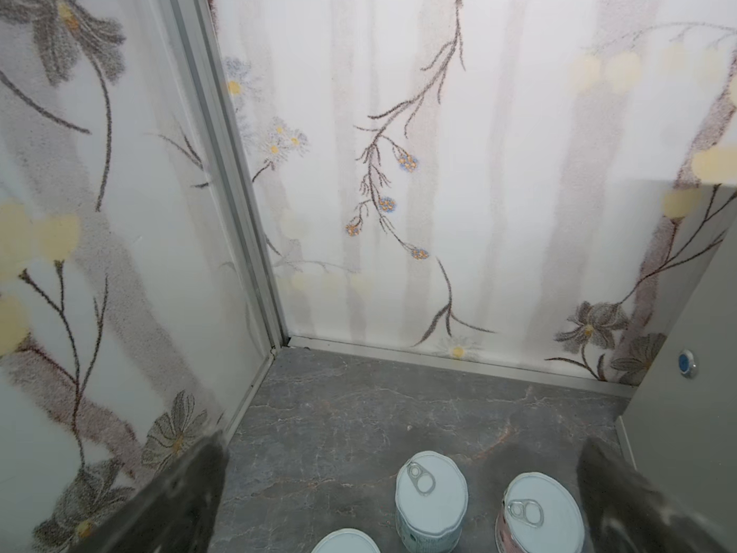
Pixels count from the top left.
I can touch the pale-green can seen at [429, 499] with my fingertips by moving 33 mm right, 287 mm down and 152 mm forward.
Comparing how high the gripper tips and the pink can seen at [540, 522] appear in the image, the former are higher.
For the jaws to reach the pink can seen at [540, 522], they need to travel 138 mm right, 288 mm down and 132 mm forward.
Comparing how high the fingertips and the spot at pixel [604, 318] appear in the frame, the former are lower.
